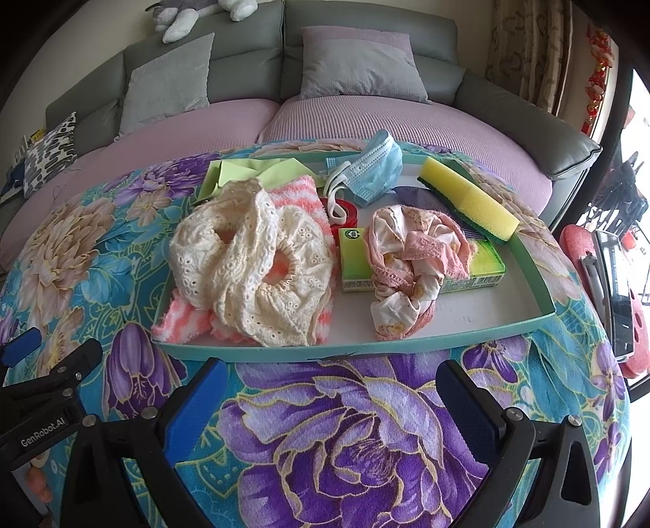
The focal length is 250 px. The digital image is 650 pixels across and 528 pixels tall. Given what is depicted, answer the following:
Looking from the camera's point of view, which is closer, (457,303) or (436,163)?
(457,303)

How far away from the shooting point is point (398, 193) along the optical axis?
0.242 metres

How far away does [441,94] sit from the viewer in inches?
28.19

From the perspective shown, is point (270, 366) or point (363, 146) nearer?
point (270, 366)

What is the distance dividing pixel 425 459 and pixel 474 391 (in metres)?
0.075

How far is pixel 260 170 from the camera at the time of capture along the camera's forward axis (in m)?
0.222

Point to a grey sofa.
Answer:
(434, 44)

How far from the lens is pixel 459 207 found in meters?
0.165

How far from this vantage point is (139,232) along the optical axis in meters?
0.230

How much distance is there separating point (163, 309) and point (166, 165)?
35.3 cm

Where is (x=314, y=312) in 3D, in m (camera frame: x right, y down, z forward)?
(-0.009, 0.016, 0.154)

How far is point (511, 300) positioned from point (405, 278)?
0.117 m

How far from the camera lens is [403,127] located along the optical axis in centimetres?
43.4

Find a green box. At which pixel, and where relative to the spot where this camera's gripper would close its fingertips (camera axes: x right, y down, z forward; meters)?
(357, 260), offset (0.018, -0.054, 0.038)

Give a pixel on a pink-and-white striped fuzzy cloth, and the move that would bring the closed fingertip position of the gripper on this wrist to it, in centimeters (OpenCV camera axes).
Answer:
[178,320], offset (-9.4, -1.6, 0.4)

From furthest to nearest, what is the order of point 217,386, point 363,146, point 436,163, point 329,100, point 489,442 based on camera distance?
point 329,100 → point 363,146 → point 436,163 → point 217,386 → point 489,442

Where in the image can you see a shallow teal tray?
[284,351]

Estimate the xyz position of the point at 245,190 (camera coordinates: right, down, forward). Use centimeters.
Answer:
(-5.4, -6.2, 14.7)

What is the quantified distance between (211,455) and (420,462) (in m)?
0.127

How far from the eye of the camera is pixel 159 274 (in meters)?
0.195

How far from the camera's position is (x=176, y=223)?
0.236 m
